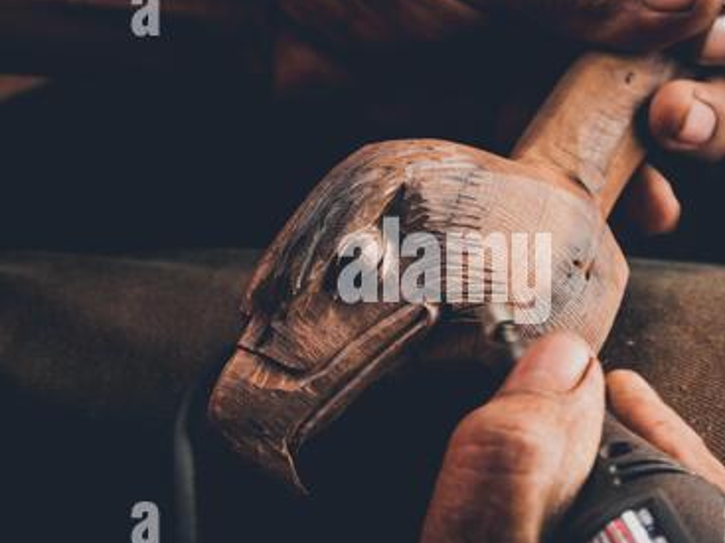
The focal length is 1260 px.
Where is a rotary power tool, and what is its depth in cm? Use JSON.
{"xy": [639, 502], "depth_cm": 27.2}
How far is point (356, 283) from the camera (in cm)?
29.5
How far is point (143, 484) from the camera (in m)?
0.38
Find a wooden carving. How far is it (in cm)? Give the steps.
Position in the image: (435, 202)
Opposite edges: (210, 411), (672, 76)
Span in the image = √((672 - 210)² + (411 - 76)²) = 571 px
True span ≈ 13.9 cm
Distance from the camera = focal length × true span / span in the image = 1260 × 13.9 / 571 = 30.7 cm
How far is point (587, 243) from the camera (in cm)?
32.8
